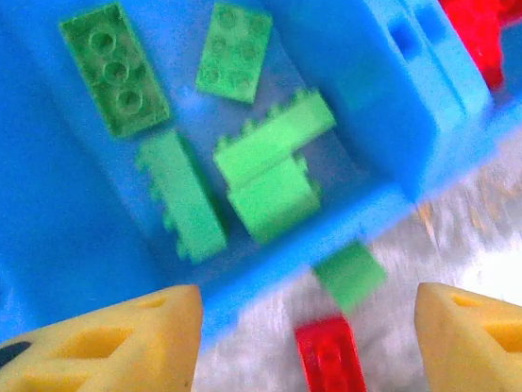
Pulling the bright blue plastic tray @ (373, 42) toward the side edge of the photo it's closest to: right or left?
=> right
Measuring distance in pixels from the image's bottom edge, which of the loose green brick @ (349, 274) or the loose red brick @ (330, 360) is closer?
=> the loose red brick
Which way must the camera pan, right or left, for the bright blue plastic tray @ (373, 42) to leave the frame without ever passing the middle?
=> left
